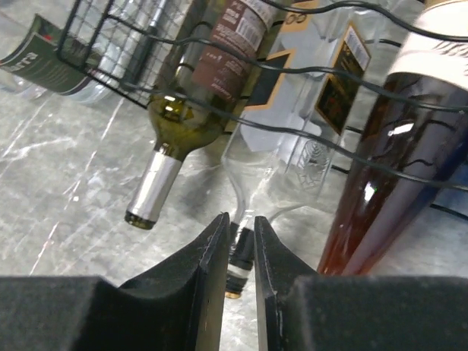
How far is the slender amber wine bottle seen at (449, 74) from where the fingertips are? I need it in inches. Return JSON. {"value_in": 6.4}
